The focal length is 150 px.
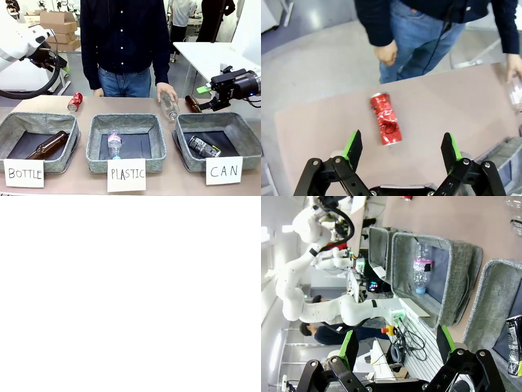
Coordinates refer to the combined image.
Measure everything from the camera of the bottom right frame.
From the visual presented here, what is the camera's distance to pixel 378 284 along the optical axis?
8.618 feet

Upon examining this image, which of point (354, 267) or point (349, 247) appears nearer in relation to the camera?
point (354, 267)

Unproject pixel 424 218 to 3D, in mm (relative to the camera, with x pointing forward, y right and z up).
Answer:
(497, 123, 294)

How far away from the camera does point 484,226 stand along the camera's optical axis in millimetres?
278

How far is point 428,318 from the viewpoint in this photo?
41.0cm

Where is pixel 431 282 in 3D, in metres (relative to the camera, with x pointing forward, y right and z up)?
(0.478, 0.132, 0.048)

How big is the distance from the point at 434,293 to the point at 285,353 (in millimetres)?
3477

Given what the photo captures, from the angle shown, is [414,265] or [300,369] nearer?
[414,265]

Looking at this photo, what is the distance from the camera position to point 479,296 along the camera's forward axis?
0.704 feet

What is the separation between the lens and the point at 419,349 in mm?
785

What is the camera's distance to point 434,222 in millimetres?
446

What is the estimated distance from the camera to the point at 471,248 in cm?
28.5

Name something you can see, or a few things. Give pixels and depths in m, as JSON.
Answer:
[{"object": "dark can", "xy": [515, 345], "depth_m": 0.182}, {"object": "basket", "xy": [496, 283], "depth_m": 0.223}]

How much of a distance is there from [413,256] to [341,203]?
5390 mm

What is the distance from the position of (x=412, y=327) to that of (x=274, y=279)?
3.134m

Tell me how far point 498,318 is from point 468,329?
0.249 feet

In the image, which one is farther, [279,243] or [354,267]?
[279,243]

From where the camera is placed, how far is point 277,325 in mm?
2575
